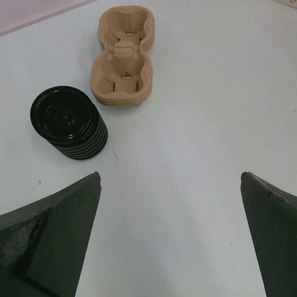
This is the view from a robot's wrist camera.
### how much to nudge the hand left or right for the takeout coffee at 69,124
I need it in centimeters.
left 15.3 centimeters

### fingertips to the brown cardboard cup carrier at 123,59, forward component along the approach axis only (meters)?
0.321 meters

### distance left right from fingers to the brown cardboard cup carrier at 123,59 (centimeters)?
left 8.5 centimeters

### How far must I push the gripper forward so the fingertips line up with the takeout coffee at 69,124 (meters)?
0.183 meters

